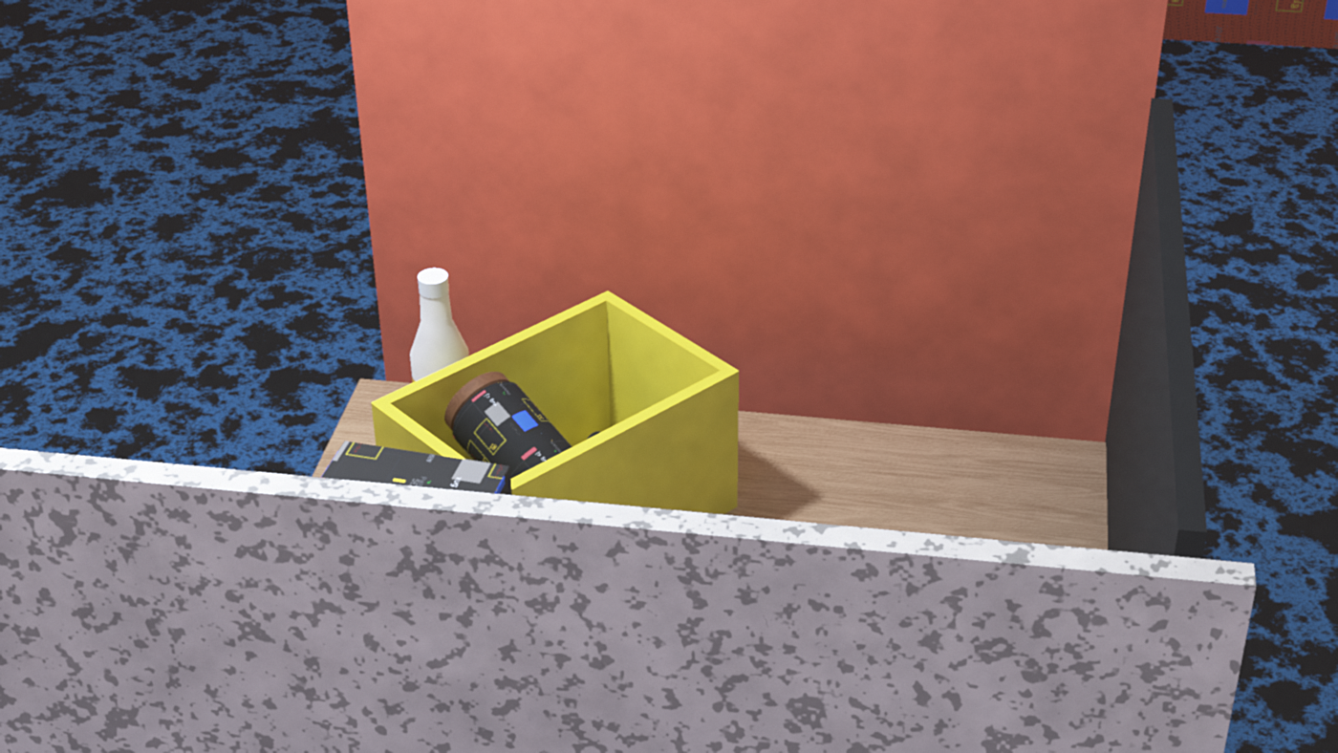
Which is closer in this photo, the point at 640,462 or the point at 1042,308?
the point at 640,462

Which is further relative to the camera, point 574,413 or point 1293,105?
point 1293,105

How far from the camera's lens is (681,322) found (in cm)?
240.4

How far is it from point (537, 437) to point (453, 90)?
47.8cm

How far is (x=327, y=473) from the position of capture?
1.878 meters

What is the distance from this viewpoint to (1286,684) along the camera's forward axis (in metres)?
3.059

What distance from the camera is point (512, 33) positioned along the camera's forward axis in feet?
7.320

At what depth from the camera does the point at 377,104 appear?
2306mm

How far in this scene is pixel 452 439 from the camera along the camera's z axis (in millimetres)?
2117

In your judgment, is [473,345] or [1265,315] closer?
[473,345]

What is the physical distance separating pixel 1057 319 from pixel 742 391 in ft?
1.225

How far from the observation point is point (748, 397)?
8.032ft

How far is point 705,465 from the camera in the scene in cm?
210.5

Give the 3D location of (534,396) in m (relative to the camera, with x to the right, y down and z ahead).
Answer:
(-0.139, 0.020, 2.173)

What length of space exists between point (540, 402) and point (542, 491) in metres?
0.245

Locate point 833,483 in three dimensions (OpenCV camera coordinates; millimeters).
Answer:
(173, 112, 2204)

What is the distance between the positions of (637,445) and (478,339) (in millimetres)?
498

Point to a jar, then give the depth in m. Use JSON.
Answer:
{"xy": [502, 424], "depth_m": 2.001}
